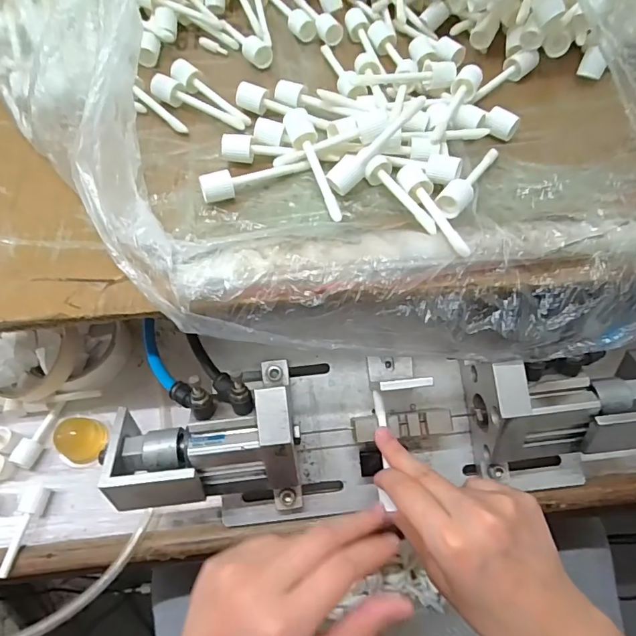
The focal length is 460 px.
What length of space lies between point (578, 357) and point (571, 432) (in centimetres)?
5.7

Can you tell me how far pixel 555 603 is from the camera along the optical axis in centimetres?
24.0

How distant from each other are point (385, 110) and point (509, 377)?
204 mm

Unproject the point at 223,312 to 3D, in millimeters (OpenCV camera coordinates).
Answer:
(-56, -3, 270)

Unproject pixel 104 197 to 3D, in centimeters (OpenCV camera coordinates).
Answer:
(-13.4, -7.6, 28.7)

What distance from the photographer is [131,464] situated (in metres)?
0.313

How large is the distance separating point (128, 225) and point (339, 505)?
25.1cm

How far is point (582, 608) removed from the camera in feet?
0.800

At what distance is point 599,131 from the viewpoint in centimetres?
34.1

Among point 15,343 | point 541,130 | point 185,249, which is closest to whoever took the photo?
point 185,249

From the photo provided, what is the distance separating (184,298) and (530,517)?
9.10 inches

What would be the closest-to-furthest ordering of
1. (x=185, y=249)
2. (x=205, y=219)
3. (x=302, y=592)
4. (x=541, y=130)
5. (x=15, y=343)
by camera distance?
(x=302, y=592) → (x=185, y=249) → (x=205, y=219) → (x=541, y=130) → (x=15, y=343)

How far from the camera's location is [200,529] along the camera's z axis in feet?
1.169

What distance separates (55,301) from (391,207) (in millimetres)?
226

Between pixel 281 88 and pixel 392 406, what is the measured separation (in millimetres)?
260

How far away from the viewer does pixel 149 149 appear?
350mm

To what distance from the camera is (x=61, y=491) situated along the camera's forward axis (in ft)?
1.228

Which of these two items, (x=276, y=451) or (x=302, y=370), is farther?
(x=302, y=370)

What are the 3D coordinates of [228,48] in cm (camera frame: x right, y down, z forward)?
(-7.7, -23.2, 39.4)

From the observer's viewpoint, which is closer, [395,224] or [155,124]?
[395,224]

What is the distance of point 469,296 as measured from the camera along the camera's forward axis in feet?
0.905

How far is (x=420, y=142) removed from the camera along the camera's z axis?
1.045 ft
